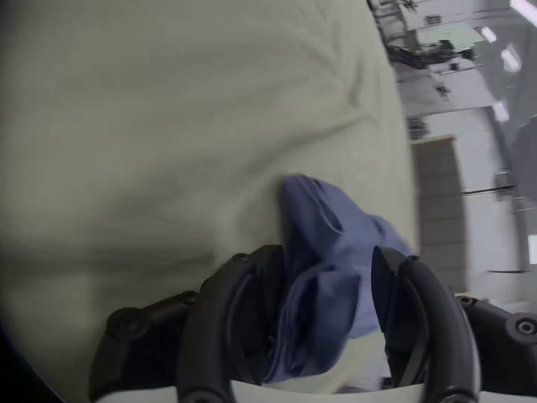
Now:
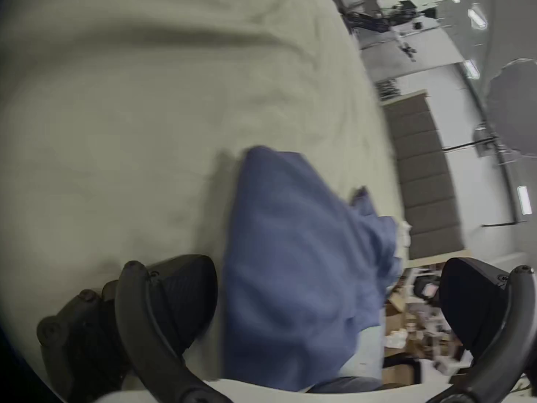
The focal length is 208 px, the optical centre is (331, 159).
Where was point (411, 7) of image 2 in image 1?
[450, 47]
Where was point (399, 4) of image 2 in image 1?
[438, 42]
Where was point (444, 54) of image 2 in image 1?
[476, 97]
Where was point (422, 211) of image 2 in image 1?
[435, 250]
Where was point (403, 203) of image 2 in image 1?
[421, 241]
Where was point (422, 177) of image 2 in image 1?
[440, 218]
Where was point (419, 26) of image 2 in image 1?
[455, 67]
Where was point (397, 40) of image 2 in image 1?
[433, 78]
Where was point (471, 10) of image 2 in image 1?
[506, 50]
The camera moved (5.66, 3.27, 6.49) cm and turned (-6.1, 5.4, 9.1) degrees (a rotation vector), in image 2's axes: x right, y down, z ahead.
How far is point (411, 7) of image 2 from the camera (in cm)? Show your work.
In image 1: (450, 47)
Lens distortion: too large to triangulate
Depth ≈ 207.8 cm
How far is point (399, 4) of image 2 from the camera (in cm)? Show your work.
In image 1: (438, 42)
Lens distortion: too large to triangulate
Depth ≈ 219.9 cm
